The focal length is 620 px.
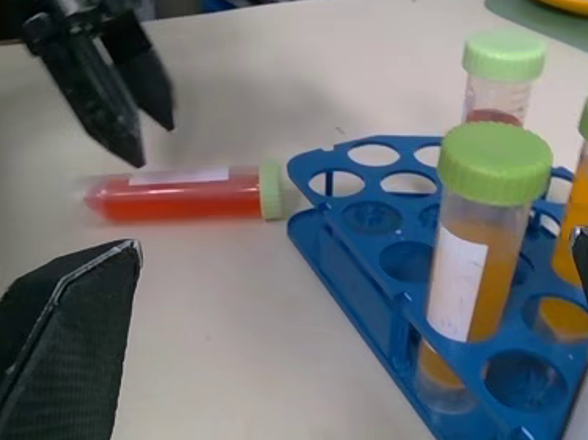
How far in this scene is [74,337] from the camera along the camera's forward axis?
0.075 m

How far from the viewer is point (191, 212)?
36.0 centimetres

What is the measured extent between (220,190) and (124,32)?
0.334 feet

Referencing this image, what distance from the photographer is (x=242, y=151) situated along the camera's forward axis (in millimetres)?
429

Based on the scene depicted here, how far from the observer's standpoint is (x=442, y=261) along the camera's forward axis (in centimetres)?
21.6

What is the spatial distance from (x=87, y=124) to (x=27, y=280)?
0.236m

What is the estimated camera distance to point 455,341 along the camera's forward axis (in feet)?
0.750

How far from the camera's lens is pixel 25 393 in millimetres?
63

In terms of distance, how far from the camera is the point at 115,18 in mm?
316

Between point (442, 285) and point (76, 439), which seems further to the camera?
point (442, 285)

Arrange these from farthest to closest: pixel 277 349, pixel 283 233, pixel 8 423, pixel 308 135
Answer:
1. pixel 308 135
2. pixel 283 233
3. pixel 277 349
4. pixel 8 423

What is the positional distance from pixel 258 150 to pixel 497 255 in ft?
0.821

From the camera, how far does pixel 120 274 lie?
92 mm

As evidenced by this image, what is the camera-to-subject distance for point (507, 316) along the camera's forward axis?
9.28 inches

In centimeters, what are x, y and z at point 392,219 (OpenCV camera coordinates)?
(4.7, -0.1, 29.6)

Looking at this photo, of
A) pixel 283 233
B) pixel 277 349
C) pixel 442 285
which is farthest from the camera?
pixel 283 233

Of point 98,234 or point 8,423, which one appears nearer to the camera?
point 8,423

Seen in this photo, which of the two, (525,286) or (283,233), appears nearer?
(525,286)

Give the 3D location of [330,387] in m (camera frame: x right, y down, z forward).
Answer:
(0.016, 0.071, 0.264)

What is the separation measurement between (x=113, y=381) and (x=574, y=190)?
0.206 meters

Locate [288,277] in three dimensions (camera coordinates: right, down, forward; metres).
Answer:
(-0.003, 0.030, 0.322)
